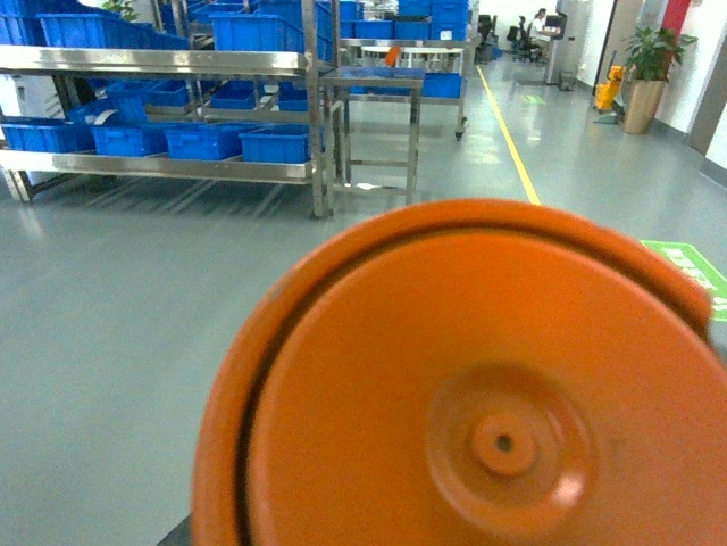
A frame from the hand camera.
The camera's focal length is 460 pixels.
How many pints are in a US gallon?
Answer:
Eight pints
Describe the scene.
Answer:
A large, round orange object fills much of the foreground in a bright indoor space with a grey floor. Behind it are metal racks holding blue bins and a yellow line along the floor. A person and a potted plant are visible further back.
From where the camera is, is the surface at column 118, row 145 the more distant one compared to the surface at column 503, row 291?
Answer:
Yes.
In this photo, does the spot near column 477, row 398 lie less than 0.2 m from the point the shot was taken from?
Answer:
Yes.
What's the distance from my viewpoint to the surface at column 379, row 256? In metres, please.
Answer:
0.100
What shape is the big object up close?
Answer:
It has a round, dome-like shape with a small raised ring near its middle.
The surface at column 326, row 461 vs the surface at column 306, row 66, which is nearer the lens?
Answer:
surface at column 326, row 461
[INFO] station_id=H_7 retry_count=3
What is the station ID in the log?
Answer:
The station ID is H_7.
